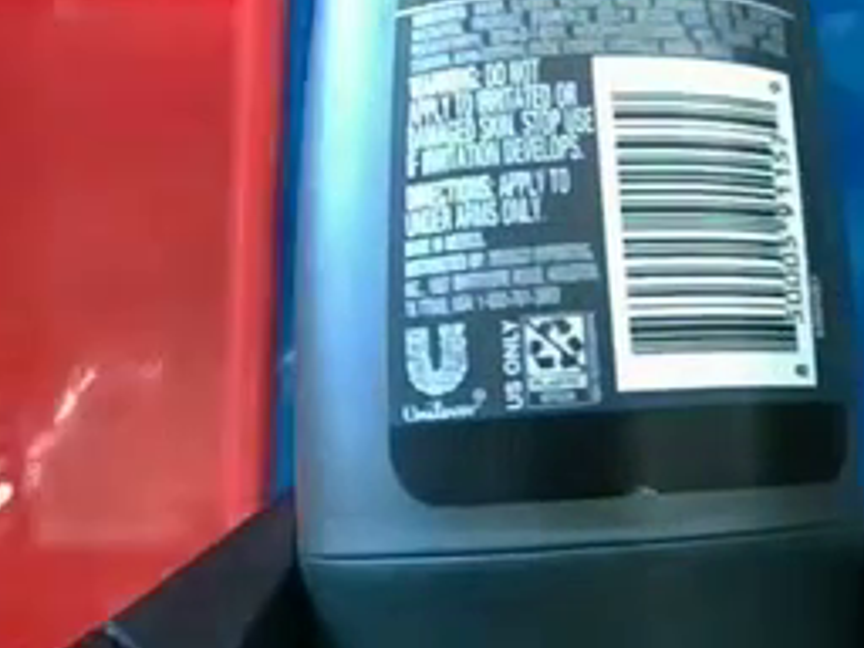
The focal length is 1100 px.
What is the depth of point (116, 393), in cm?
19.7
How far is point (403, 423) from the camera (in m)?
0.078
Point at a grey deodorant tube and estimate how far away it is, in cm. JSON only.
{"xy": [588, 514], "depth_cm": 7.4}
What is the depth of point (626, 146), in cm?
7.7
